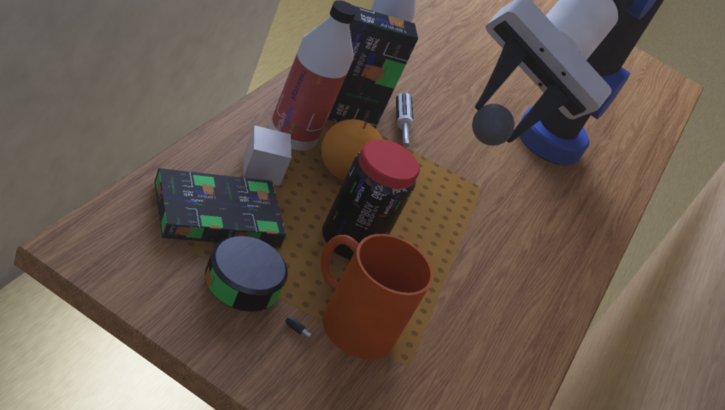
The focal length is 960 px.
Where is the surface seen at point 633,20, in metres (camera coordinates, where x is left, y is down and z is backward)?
(-0.372, -0.253, -1.321)

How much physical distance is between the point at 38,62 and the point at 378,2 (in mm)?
555

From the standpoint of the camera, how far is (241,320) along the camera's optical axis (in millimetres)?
1012

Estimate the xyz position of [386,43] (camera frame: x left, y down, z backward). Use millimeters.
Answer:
(-32, -211, -1262)

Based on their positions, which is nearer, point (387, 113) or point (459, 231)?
point (459, 231)

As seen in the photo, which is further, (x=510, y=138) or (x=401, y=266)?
(x=401, y=266)

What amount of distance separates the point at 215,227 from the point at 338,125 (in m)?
0.24

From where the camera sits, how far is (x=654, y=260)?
2.00 metres

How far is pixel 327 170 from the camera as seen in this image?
4.114ft

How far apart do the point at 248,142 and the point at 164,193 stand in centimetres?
16.2

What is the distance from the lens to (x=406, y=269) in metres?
1.05

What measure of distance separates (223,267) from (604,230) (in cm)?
62.3

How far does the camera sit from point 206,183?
1115mm

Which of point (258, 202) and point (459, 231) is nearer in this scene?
point (258, 202)

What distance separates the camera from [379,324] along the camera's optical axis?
999mm

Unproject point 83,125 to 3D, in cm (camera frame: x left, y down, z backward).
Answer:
(50.7, -14.5, -175.2)

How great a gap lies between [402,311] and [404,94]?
50.2 cm

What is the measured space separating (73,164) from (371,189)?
3.029 feet

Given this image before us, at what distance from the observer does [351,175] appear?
108.8 centimetres

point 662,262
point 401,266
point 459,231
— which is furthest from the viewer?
point 662,262

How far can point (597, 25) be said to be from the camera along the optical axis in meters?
1.01

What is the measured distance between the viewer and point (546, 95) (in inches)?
39.47

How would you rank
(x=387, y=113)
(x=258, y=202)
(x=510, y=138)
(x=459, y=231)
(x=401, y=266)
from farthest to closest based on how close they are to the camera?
(x=387, y=113) → (x=459, y=231) → (x=258, y=202) → (x=401, y=266) → (x=510, y=138)
